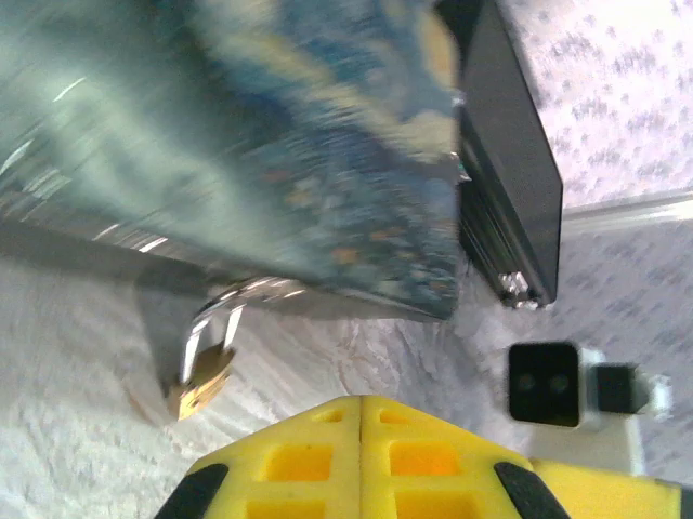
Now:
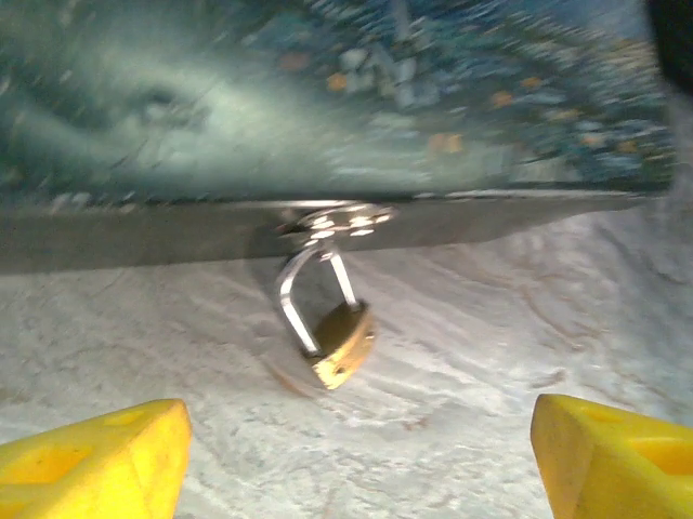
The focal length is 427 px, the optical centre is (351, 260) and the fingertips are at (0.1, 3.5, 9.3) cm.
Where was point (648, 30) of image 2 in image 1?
[456, 217]
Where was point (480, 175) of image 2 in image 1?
[357, 281]
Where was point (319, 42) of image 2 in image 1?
[286, 169]
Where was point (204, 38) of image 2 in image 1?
[220, 146]
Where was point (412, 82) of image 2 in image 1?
[331, 211]
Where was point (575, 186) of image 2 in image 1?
[405, 302]
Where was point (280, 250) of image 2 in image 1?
[168, 288]
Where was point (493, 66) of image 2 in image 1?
[376, 213]
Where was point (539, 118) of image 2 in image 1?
[394, 254]
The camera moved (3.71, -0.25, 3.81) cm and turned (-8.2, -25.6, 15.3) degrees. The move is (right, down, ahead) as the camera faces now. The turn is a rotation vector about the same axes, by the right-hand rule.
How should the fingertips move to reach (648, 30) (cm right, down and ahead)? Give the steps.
Same point in image 1: (456, 217)
Lens distortion: small, but the point shifts too little to triangulate reliably
Estimated depth ≈ 14.6 cm
Right of the camera ≈ 10.3 cm
Down from the camera ≈ -8.0 cm
From the fingertips = (right, down, depth) - fingertips = (10.3, -8.0, 14.6) - (0.1, 3.5, 9.3) = (10.2, -11.5, 5.3) cm
Would the fingertips close on that exact spot? no
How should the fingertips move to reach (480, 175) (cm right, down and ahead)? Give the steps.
Same point in image 1: (357, 281)
Lens distortion: small
Without the rotation = (357, 281) rotated by (8.2, 25.6, -15.3) degrees = (559, 188)
Disparity in x = 559 - 480 = 79 px
Pixels from centre = 559 - 351 = 208 px
Depth = (focal length * move right - pixels from centre * move ahead) / disparity = (427 * 3.71 - 208 * 3.81) / 79 = (1584.17 - 792.48) / 79 = 791.69 / 79 = 10.0 cm
Right of the camera = (x - centre x) * depth / focal length = (480 - 351) * 10.0 / 427 = 3.0 cm
Down from the camera = (y - centre y) * depth / focal length = (175 - 260) * 10.0 / 427 = -2.0 cm
From the fingertips = (right, down, depth) - fingertips = (3.0, -2.0, 10.0) - (0.1, 3.5, 9.3) = (2.9, -5.5, 0.7) cm
Would the fingertips close on that exact spot? no
